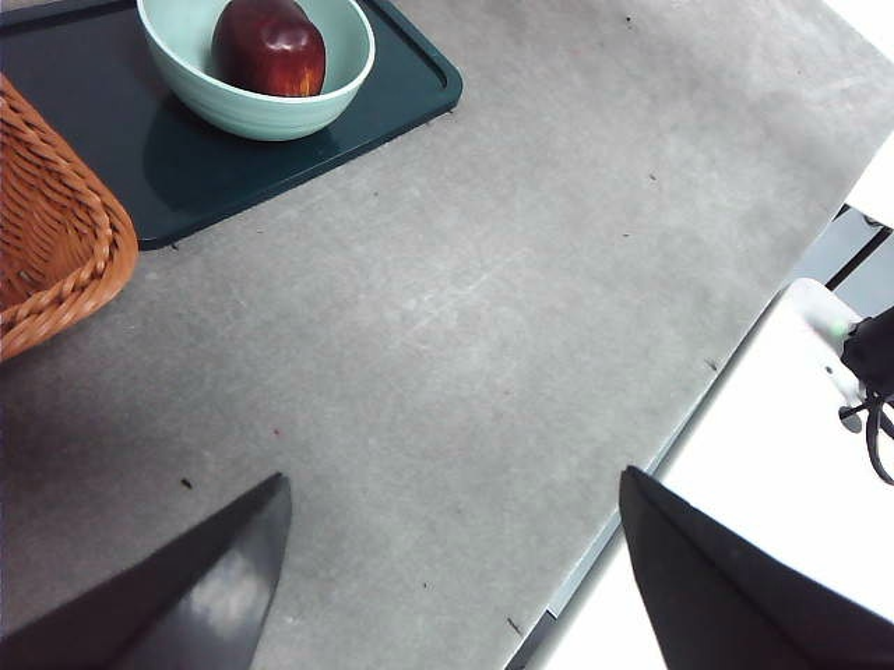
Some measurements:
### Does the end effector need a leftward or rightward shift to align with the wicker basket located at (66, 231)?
left

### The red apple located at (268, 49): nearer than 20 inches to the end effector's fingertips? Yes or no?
yes

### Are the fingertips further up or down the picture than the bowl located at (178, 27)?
down

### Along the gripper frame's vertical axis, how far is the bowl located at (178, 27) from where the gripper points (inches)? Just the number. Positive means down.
-4.2

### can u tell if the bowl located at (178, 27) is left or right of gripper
left

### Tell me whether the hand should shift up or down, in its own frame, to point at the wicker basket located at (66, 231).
up

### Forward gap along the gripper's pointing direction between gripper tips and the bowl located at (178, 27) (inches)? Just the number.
11.2

